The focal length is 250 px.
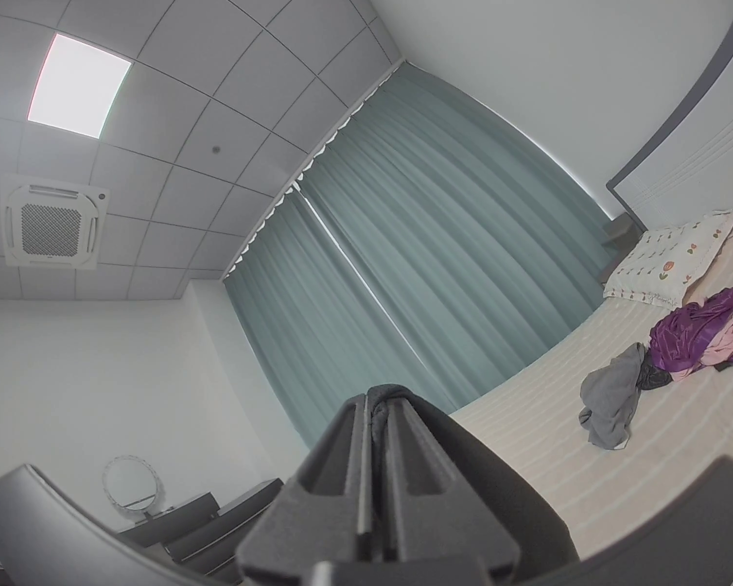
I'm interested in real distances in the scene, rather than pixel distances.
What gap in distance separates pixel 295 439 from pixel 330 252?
194.1cm

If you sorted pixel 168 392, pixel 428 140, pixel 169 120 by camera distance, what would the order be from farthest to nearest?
pixel 168 392
pixel 428 140
pixel 169 120

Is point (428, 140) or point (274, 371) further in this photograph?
point (274, 371)

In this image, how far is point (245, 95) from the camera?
1.407 meters

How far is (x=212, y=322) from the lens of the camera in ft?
8.459

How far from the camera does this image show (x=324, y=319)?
226.4 cm

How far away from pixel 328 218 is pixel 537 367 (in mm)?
1959

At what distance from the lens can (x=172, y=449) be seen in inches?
68.37

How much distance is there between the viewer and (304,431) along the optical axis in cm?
246.7

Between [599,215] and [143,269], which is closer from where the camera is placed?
[599,215]

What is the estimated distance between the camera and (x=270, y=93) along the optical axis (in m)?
1.502

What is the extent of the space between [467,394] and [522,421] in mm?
950

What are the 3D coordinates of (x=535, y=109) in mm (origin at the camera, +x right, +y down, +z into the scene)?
(1006, -1059, 1067)

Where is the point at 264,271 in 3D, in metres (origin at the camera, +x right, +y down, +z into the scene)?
(-1.119, -0.225, 2.649)

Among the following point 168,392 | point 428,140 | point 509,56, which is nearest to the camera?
point 509,56

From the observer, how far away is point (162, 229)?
1.896 meters

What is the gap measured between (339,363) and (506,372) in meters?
1.357

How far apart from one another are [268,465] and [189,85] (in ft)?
10.327

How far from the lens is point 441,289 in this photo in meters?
1.777

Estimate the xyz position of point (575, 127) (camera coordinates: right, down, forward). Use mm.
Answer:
(1113, -848, 906)

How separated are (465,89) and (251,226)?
251.1 cm

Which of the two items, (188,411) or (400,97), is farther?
(188,411)

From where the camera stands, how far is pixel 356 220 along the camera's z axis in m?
2.081
